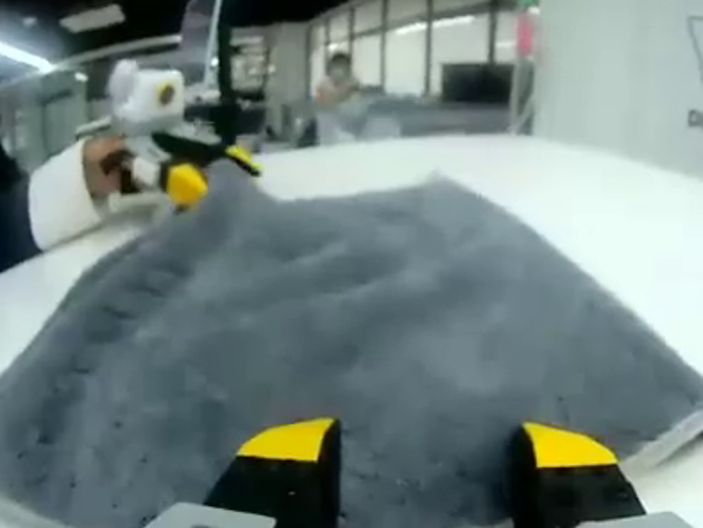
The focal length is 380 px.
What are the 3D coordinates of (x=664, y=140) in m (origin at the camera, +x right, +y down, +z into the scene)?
(1.929, -0.788, 1.698)

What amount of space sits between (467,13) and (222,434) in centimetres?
450.3

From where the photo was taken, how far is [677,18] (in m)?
1.312

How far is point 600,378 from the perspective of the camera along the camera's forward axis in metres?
0.113

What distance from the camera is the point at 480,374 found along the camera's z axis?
4.97 inches

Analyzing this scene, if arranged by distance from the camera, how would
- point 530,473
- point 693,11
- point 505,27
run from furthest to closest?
point 505,27
point 693,11
point 530,473

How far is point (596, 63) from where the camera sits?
6.143 ft

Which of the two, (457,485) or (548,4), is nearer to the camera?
(457,485)

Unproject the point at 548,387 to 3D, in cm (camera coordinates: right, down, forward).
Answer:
(6.7, 4.4, 11.6)

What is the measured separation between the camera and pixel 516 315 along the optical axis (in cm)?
15.2

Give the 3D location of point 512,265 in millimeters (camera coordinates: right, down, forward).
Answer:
(84, 1, 187)

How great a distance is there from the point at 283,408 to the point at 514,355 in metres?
0.087

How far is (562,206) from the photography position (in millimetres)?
366

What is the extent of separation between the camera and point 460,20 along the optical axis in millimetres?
3516

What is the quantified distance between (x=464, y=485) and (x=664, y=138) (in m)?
2.634

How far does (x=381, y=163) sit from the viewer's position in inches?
23.03

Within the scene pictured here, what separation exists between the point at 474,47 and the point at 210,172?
412.4 cm

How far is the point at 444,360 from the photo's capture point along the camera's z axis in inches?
5.29

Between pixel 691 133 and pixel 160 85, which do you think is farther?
pixel 691 133

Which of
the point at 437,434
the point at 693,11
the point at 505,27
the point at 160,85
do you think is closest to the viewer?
the point at 437,434

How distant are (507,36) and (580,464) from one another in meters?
4.094

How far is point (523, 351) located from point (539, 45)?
2.831 m

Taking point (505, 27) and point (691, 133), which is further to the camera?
point (505, 27)
